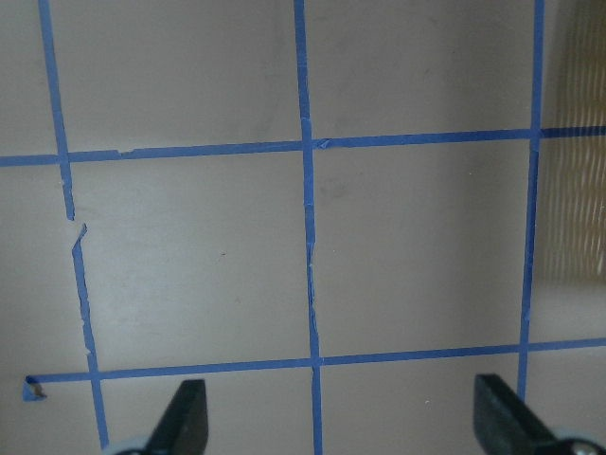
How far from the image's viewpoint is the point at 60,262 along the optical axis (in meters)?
0.458

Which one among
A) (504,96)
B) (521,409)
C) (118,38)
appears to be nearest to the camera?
(521,409)

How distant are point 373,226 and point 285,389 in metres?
0.211

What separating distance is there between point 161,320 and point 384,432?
0.290 m

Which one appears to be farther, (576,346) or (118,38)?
(576,346)

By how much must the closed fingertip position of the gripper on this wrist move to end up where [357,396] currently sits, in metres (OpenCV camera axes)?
(0.045, 0.139, 0.345)

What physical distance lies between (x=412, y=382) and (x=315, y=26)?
0.400 metres

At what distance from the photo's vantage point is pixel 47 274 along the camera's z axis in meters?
0.460

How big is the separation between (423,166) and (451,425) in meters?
0.308

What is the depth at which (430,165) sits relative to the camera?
18.03 inches

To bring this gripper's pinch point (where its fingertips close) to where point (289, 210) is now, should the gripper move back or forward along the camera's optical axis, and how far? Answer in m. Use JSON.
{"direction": "forward", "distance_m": 0.300}

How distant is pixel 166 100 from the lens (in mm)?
433

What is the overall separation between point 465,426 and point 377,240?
0.833 ft

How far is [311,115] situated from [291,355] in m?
0.263

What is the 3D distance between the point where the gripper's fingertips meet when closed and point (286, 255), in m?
0.312

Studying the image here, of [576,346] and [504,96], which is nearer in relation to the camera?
[504,96]

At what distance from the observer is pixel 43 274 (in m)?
0.460

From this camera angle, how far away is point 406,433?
51.7cm

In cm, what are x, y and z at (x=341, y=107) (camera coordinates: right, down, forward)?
(3.3, -11.8, 44.3)

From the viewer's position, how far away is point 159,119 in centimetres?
43.6

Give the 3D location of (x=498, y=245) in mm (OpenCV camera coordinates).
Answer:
(207, 24, 478)

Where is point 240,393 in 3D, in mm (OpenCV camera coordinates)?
(-77, 192, 497)

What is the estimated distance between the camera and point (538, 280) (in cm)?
48.8

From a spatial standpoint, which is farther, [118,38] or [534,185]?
[534,185]

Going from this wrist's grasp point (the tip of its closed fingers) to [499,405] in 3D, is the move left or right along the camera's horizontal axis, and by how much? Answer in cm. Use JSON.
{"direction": "right", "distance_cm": 4.5}

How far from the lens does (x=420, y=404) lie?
1.674 ft

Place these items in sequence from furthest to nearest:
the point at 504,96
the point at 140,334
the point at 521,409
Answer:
the point at 140,334 > the point at 504,96 > the point at 521,409
